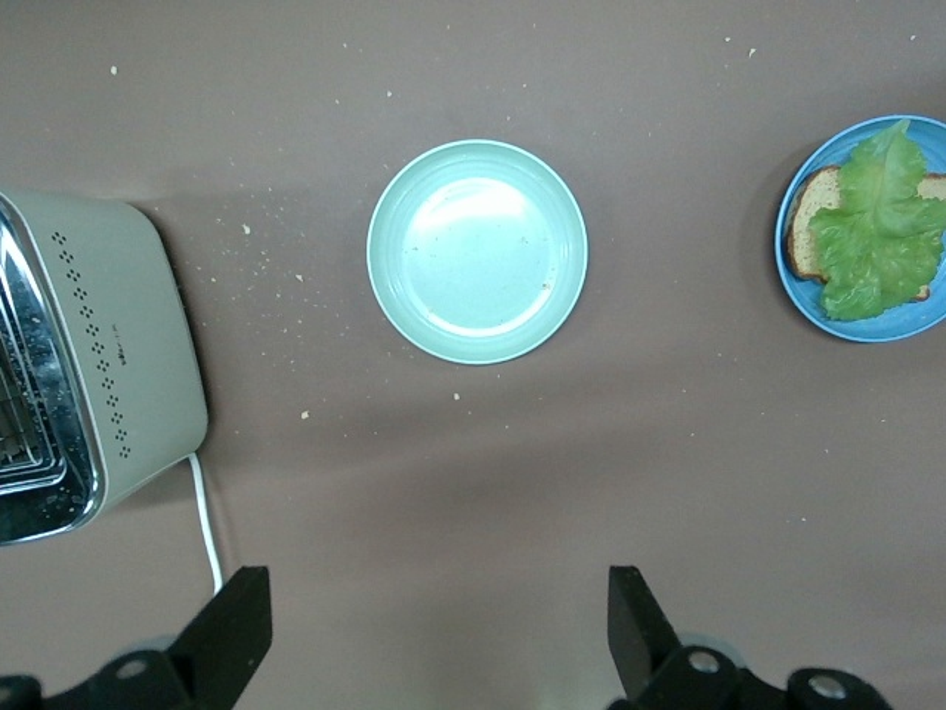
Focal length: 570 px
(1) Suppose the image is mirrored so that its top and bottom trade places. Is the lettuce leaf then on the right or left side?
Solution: right
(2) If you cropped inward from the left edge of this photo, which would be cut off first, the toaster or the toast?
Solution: the toaster
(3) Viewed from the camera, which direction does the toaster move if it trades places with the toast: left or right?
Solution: right
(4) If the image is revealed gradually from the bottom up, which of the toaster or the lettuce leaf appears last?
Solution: the lettuce leaf
